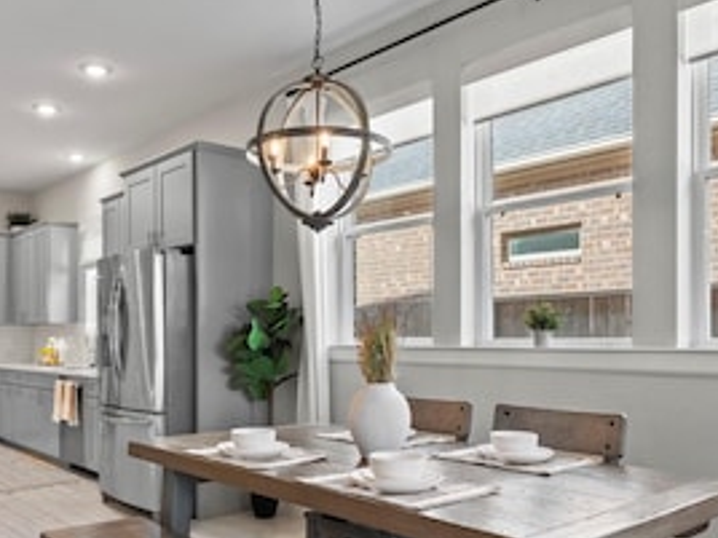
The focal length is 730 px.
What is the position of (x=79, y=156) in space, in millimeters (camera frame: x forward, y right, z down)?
(6874, -2715, -1054)

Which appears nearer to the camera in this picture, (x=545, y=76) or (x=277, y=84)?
(x=545, y=76)

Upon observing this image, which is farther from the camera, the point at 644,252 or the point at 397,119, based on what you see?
the point at 397,119

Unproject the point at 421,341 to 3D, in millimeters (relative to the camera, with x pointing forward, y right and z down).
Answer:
(4150, 336, 430)

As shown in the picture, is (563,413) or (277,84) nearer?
(563,413)

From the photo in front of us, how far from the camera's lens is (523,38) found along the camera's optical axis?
3649 mm

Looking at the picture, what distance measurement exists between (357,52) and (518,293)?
1.81 m

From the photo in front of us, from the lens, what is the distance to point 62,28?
4.16 meters

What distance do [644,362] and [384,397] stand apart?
1338 mm

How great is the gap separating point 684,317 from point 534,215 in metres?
0.93

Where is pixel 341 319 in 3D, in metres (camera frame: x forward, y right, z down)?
(4.60, -0.13, 0.34)

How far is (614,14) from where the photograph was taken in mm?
3338

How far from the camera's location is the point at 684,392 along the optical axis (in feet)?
9.67

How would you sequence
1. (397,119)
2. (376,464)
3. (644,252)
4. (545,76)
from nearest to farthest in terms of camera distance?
(376,464), (644,252), (545,76), (397,119)

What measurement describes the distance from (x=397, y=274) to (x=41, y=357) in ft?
16.2

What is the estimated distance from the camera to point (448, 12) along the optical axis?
4.00 metres

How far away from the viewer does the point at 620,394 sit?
123 inches

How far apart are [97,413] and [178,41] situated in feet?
8.99

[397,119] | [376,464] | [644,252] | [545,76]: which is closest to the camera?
[376,464]

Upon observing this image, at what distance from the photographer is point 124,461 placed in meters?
4.63

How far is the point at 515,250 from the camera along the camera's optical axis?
3774 millimetres

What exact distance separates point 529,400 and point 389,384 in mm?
1319

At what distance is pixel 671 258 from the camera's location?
3.05 metres
